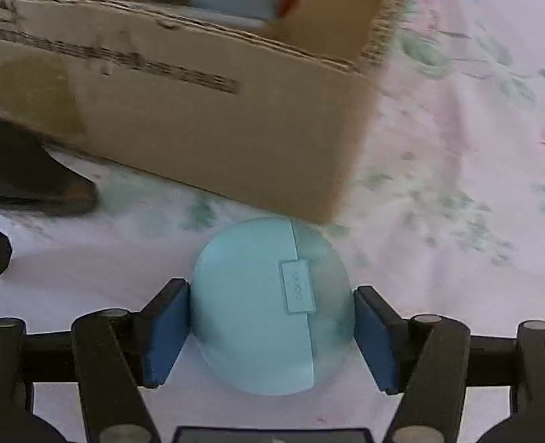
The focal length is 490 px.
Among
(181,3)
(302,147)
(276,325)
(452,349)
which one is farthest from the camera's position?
(181,3)

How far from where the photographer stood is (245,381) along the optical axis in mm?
129

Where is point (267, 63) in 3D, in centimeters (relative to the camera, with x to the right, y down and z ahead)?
(-0.1, -4.1, 12.4)

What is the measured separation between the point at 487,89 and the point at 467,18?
0.066m

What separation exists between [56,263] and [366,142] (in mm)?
135

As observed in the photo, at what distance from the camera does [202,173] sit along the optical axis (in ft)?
0.571

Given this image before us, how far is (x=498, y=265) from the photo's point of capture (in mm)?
181

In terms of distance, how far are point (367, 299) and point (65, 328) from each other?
103mm

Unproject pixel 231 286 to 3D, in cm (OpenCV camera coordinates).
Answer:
(-1.1, 1.7, 13.1)

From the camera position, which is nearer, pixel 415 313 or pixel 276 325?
pixel 276 325

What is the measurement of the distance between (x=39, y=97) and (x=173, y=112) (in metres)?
0.061

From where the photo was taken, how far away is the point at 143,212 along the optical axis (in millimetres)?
185

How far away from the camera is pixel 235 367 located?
128mm

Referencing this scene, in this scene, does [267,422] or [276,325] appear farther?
[267,422]

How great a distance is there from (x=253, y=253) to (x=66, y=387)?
0.247 feet

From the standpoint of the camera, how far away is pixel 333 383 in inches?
6.09

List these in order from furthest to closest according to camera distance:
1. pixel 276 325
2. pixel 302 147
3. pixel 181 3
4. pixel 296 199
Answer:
1. pixel 181 3
2. pixel 296 199
3. pixel 302 147
4. pixel 276 325

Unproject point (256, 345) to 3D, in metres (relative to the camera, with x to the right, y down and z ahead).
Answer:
(-0.004, 0.032, 0.125)

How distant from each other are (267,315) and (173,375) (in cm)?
4.8

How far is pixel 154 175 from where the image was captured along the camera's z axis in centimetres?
19.3

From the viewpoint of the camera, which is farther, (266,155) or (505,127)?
(505,127)

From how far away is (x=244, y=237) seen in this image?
13.8cm

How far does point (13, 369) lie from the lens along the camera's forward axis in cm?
7.2
